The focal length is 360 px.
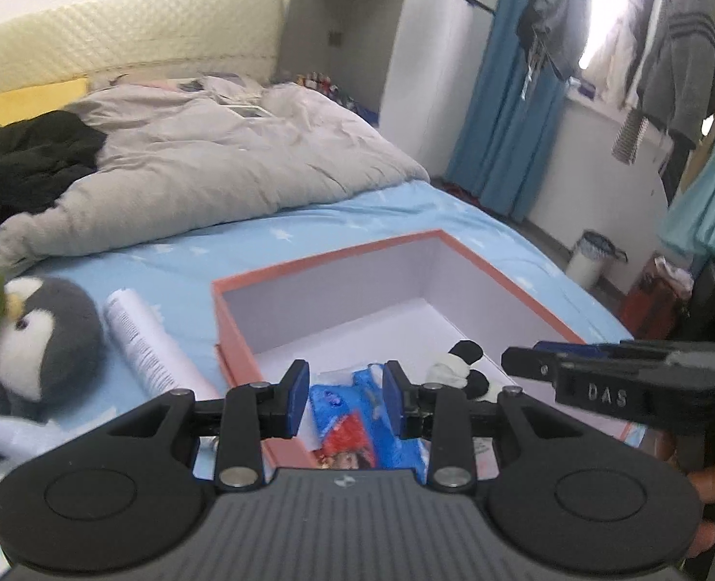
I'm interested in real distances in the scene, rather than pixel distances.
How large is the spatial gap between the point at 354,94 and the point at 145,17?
4.009 ft

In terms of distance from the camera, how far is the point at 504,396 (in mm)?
96

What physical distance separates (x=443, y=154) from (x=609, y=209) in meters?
1.140

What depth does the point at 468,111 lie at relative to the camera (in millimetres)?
2087

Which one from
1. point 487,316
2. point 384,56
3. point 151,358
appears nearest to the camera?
point 151,358

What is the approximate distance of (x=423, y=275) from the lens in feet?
1.662

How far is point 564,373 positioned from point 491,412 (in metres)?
0.077

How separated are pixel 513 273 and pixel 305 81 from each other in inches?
65.12

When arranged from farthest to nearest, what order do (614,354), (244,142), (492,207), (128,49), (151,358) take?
(492,207) → (128,49) → (244,142) → (151,358) → (614,354)

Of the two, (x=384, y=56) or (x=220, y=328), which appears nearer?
(x=220, y=328)

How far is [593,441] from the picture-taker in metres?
0.063

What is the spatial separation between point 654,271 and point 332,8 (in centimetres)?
209.6

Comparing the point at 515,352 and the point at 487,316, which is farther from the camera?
the point at 487,316

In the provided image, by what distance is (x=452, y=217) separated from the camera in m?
0.786

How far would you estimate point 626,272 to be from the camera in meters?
1.724

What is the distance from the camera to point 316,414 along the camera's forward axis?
31.8 cm

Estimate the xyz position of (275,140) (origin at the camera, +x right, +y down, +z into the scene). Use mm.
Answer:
(-195, -360, 807)

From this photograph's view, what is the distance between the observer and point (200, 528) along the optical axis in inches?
1.76

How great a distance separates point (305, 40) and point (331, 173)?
1463mm

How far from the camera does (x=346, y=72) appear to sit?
5.976 ft

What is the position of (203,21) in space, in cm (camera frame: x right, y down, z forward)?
(-72.8, -128.7, 126.3)

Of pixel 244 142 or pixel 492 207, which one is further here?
pixel 492 207

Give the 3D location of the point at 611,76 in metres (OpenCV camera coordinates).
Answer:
(1.025, -0.847, 0.989)
